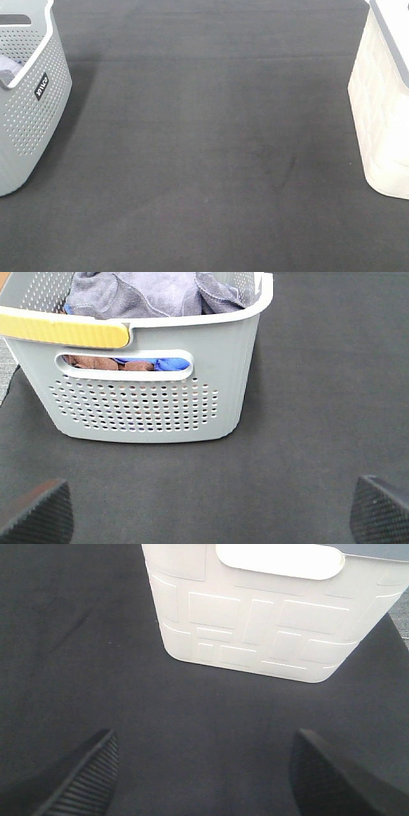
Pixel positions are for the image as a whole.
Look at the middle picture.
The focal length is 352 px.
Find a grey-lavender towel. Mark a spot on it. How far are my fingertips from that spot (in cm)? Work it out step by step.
Where the fingertips would meet: at (211, 503), depth ≈ 12.1 cm
Grey-lavender towel: at (149, 287), depth ≈ 50.1 cm
Forward = object depth - fingertip depth = 50.1 - 12.1 = 38.0 cm
Right of the fingertips ≈ -8.7 cm
Down from the fingertips ≈ -20.6 cm
Total distance = sqrt(forward^2 + right^2 + down^2) = sqrt(38.0^2 + (-8.7)^2 + (-20.6)^2) = 44.1 cm
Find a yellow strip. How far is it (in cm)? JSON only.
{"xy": [55, 327], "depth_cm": 27.7}
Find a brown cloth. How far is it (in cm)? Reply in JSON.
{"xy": [101, 363], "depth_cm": 43.3}
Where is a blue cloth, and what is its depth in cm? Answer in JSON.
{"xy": [172, 365], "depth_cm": 42.6}
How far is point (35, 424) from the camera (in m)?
0.446
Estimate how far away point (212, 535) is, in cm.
36.2
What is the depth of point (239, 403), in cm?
40.2
